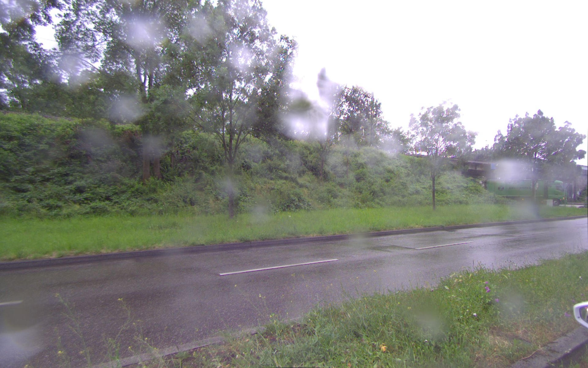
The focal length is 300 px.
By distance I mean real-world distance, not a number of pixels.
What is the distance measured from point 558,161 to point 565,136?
305cm

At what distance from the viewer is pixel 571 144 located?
2651 cm

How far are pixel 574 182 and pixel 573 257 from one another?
84295mm

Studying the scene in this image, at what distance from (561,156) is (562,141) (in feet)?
4.11

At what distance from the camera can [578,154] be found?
25.4 meters

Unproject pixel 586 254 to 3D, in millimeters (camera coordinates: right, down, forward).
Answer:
(5634, 1264, 5844)

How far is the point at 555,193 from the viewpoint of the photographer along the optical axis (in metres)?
44.0

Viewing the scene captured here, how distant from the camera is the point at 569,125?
85.3 ft

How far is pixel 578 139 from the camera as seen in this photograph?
86.4 ft

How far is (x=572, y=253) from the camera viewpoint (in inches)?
252

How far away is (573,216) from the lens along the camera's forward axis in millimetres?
23388

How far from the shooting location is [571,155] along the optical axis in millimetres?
25643

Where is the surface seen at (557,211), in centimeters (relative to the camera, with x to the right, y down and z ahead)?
(1965, 182, 2270)

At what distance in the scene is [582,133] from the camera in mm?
26102

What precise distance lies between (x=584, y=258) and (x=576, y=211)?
25.4 meters

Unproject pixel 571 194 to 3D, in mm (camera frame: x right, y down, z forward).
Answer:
(61514, 1707, 67479)

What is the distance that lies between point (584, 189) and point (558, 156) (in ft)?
182

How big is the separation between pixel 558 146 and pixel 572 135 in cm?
389
